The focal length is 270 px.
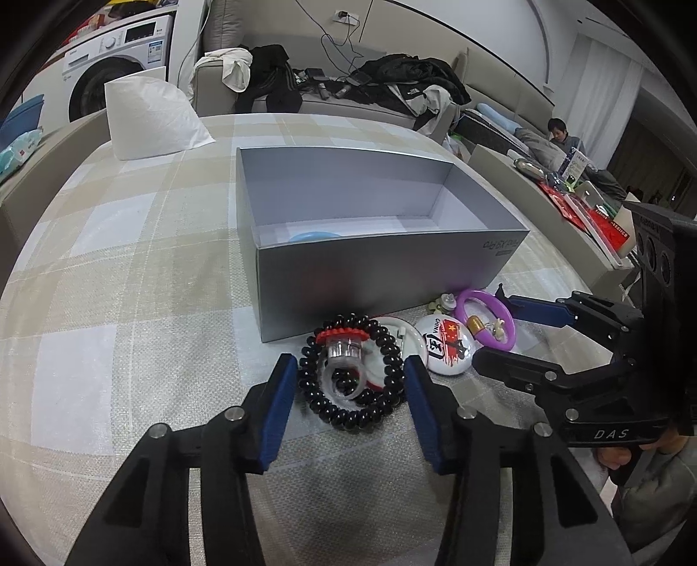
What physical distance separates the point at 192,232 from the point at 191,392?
0.118 m

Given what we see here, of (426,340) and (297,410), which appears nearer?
(297,410)

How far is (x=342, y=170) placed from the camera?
0.174 meters

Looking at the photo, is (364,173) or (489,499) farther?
(364,173)

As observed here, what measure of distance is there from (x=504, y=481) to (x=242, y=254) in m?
0.201

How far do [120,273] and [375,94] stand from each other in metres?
1.439

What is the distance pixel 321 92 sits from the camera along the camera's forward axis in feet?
3.102

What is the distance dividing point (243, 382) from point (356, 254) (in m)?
0.078

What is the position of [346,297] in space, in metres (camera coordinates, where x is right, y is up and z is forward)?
(-0.001, 0.000, 0.128)

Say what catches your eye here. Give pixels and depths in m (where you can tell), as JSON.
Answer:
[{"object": "table", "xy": [130, 283], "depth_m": 0.128}, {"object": "person", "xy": [562, 135]}, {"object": "black bead bracelet", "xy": [314, 405]}]

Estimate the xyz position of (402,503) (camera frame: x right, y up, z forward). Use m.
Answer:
(0.024, -0.092, 0.093)

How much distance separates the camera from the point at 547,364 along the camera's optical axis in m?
0.106

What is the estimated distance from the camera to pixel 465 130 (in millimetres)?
1646

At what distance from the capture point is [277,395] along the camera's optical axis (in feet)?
0.284

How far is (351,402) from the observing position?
11.7 cm

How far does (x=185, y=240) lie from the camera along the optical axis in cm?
16.1

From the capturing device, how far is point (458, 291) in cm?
17.8

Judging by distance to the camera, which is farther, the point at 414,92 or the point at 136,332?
the point at 414,92
